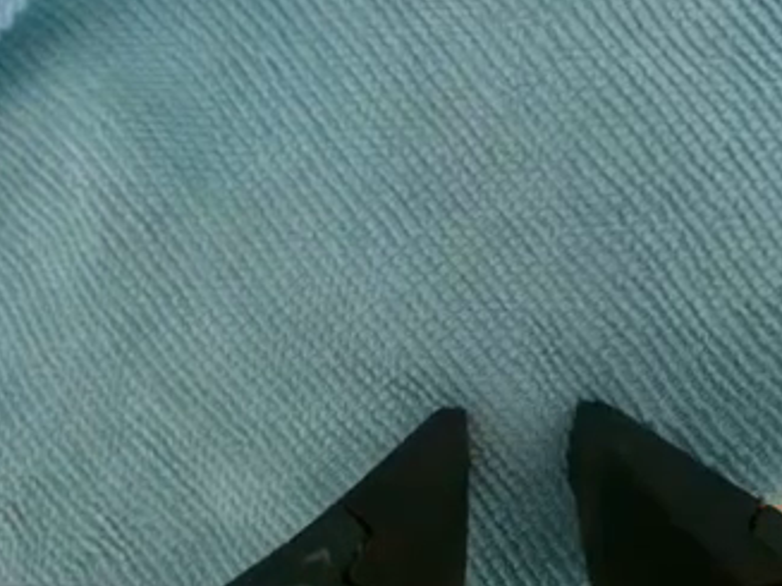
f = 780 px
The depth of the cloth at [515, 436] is ten centimetres.
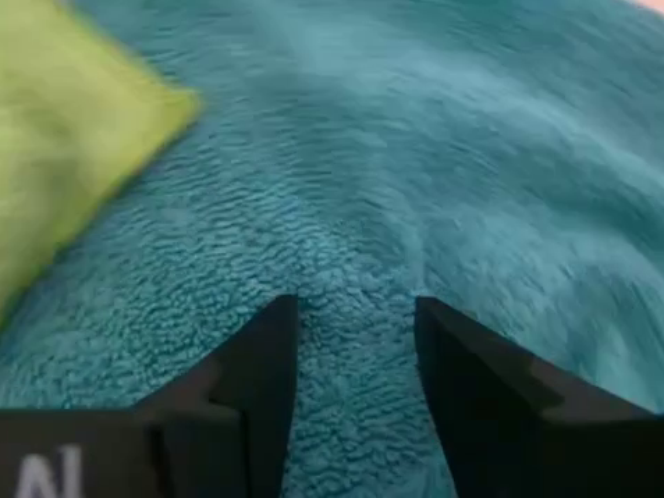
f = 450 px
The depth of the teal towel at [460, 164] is twelve centimetres.
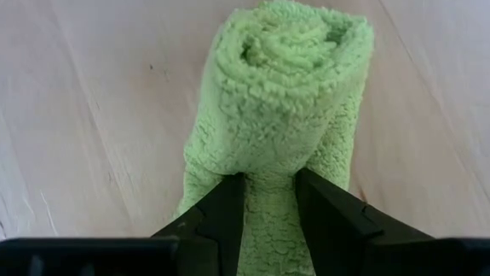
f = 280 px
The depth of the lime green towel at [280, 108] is eight centimetres.
